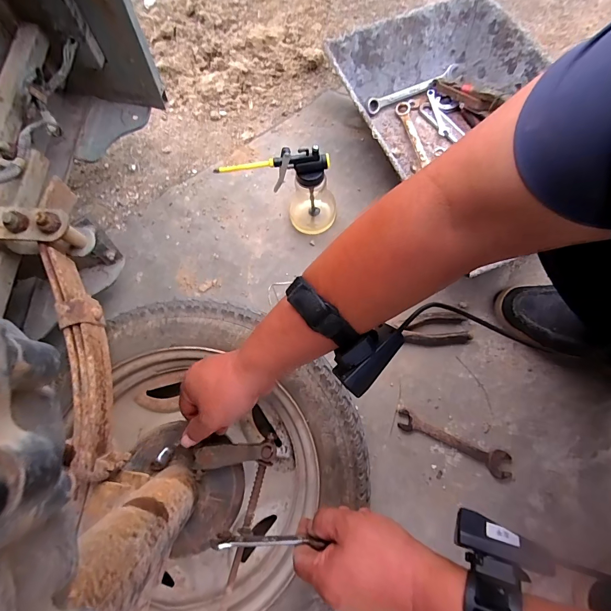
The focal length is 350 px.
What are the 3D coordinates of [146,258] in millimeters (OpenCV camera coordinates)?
(-267, -79, 583)

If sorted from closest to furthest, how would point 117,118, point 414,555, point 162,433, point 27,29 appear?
point 414,555
point 162,433
point 27,29
point 117,118

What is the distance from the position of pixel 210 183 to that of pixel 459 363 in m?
0.518

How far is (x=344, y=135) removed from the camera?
66.6 cm

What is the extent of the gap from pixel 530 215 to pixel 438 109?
57.5cm

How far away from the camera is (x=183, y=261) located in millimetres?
586

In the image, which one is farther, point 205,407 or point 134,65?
point 134,65

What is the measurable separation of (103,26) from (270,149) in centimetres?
29.9

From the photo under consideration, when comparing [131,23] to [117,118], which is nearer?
[131,23]

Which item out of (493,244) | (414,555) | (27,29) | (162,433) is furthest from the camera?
(27,29)

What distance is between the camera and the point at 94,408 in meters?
0.332

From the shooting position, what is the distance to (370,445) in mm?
494

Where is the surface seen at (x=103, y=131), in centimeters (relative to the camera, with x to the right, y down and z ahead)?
(-33.1, -28.6, 57.0)

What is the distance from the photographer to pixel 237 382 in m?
0.319

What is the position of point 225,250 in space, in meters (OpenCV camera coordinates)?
(-0.136, -0.093, 0.589)

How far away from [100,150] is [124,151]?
122 millimetres

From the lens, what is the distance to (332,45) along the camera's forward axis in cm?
58.8

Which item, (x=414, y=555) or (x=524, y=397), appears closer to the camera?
(x=414, y=555)

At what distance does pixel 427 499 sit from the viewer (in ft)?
1.556

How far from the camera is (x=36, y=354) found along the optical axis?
0.350 feet

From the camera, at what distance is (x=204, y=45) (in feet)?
2.394

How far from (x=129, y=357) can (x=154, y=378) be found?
4.5 cm
